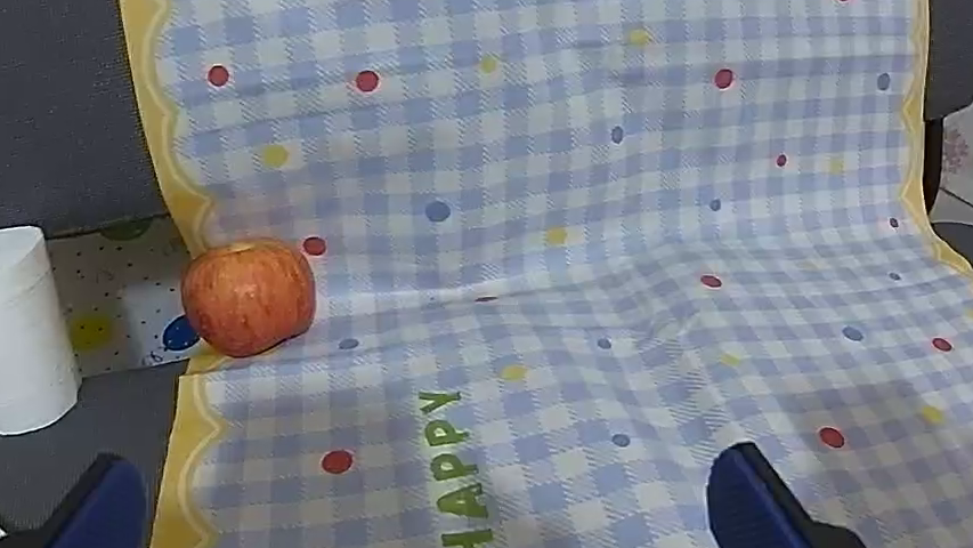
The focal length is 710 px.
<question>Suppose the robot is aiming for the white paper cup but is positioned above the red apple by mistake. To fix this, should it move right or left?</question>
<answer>left</answer>
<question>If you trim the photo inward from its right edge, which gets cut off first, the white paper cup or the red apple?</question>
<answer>the red apple</answer>
